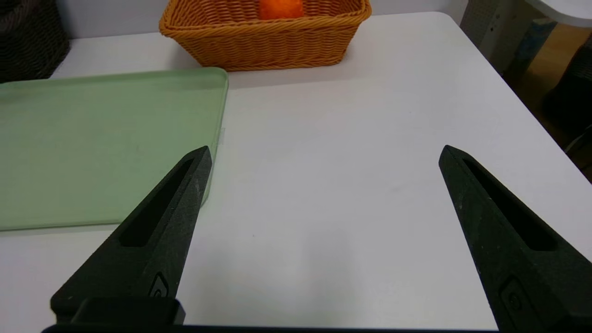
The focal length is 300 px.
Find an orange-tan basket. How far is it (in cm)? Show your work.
Pixel: (235, 42)
Edges: (164, 35), (353, 35)
Apparent size = 353 - 164 = 189 px
True size ≈ 25.6 cm
Depth = focal length × true size / apparent size = 300 × 25.6 / 189 = 40.6 cm
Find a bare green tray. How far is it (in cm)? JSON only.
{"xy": [99, 132], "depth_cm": 39.8}
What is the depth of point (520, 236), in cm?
7.4
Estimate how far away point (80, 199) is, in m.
0.331
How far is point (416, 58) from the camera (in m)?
0.473
